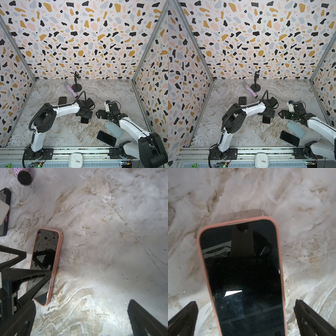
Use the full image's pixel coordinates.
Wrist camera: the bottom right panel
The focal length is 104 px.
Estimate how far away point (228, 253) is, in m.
0.104
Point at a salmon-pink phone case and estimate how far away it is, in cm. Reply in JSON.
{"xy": [198, 234], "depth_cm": 10.1}
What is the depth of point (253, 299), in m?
0.115
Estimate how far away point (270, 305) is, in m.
0.117
